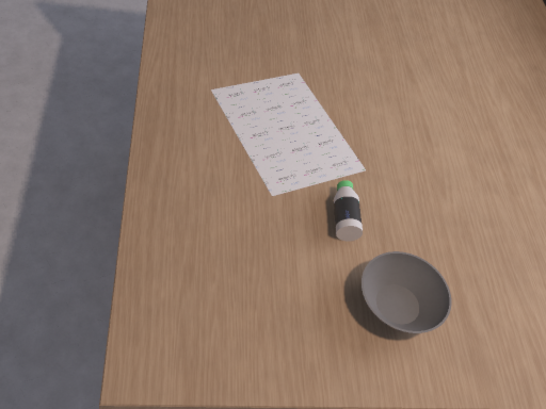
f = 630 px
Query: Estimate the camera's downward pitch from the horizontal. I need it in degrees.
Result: About 51 deg
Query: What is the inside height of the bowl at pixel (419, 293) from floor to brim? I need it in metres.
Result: About 0.045 m
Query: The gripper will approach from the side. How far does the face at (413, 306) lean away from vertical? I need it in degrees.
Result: About 89 deg
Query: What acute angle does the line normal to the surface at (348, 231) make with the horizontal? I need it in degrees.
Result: About 1 deg
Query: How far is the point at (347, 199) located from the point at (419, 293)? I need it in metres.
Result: About 0.206 m
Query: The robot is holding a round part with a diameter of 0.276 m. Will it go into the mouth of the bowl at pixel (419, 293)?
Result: No
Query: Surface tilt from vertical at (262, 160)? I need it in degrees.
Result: About 90 deg
